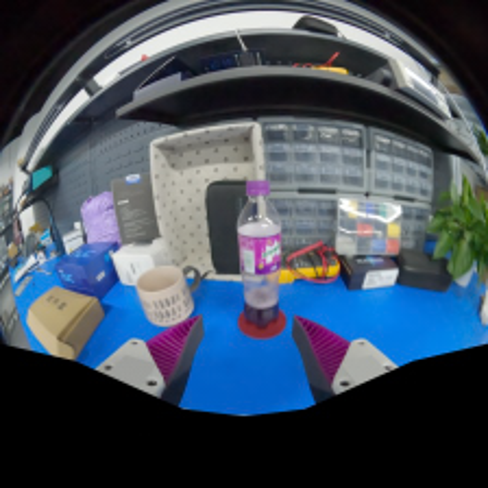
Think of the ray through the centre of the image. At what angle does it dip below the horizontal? About 24 deg.
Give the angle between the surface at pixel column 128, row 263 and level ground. About 88 deg.
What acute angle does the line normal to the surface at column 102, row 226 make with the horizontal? About 7 deg.
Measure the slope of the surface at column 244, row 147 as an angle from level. About 89 deg.
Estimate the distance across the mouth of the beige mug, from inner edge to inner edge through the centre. About 3.5 inches.
